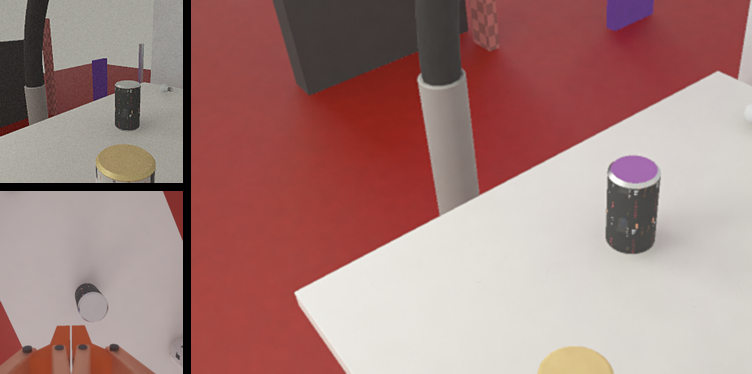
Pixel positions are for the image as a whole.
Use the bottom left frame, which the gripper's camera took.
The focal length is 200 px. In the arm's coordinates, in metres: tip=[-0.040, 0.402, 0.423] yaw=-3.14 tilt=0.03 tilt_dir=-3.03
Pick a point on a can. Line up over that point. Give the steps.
Can: at (91, 303)
Going straight down, the gripper lands at: (65, 270)
Offset right in the picture ≈ 0.053 m
Offset up in the picture ≈ -0.057 m
Picture right, in the arm's axes = (cos(yaw), sin(yaw)) = (cos(-3.14), sin(-3.14)) = (-1.000, -0.002)
Picture up, in the arm's axes = (-sin(yaw), cos(yaw)) = (0.002, -1.000)
Move = offset right * picture right + offset up * picture up = 0.053 * (-1.000, -0.002) + (-0.057) * (0.002, -1.000) = (-0.053, 0.057) m
Goal = tip + move = (-0.040, 0.402) + (-0.053, 0.057) = (-0.093, 0.459) m
Distance to move = sqrt((-0.053)^2 + 0.057^2) = 0.078 m
Lined up before the move (within 0.02 m)? 0.078 >= 0.02, so no
